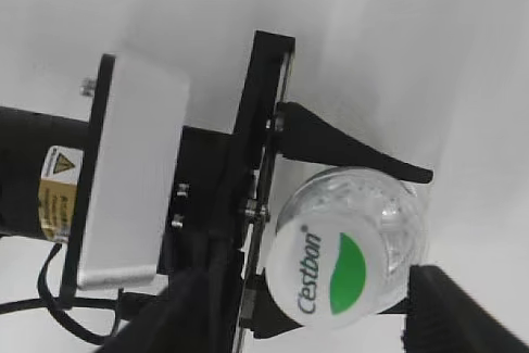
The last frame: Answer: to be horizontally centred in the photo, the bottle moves left.
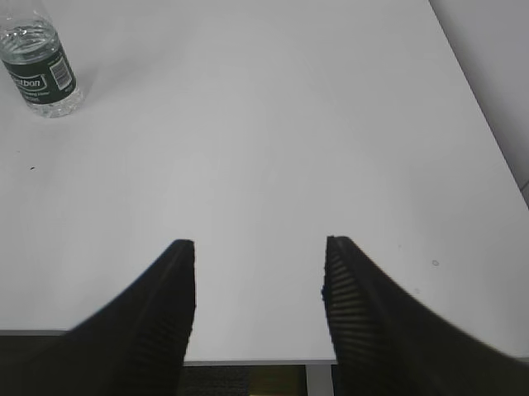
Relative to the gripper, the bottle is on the left.
